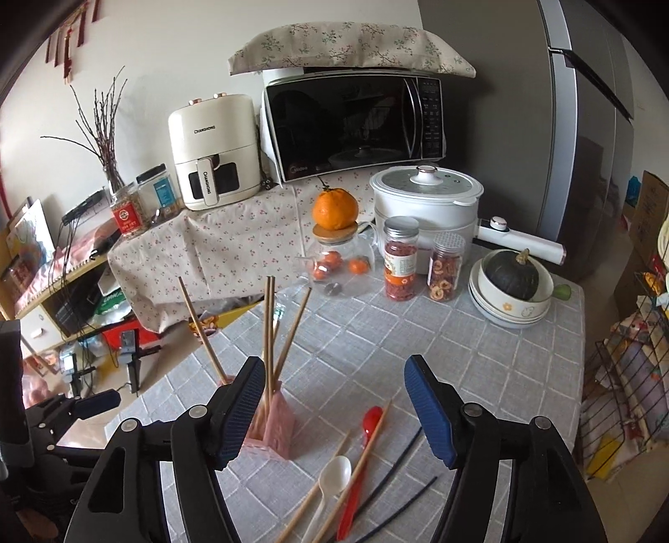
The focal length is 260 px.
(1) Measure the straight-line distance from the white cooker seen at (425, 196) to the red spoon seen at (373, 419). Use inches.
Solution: approx. 13.9 inches
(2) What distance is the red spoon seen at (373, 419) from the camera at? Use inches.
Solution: approx. 11.9 inches
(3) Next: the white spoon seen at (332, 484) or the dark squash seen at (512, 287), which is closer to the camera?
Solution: the white spoon
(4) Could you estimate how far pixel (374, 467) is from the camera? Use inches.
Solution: approx. 10.1 inches
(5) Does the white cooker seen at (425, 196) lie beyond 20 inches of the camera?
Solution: no
